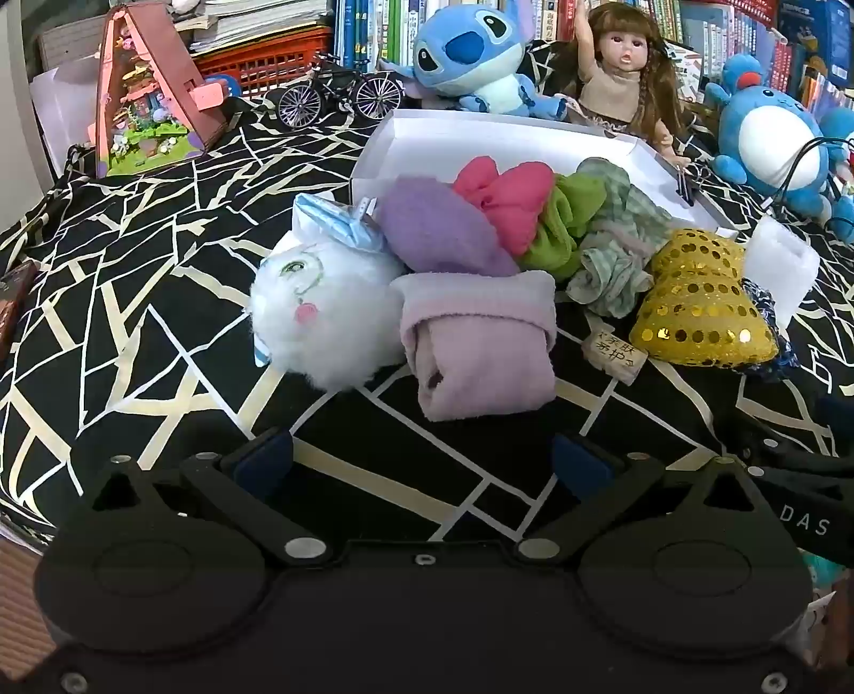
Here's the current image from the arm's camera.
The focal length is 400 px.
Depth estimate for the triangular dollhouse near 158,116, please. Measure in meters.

0.373 m

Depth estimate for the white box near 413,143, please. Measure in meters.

0.398 m

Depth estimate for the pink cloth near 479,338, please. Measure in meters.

0.142 m

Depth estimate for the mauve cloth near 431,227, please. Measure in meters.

0.161 m

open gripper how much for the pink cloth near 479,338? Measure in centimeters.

5.9 cm

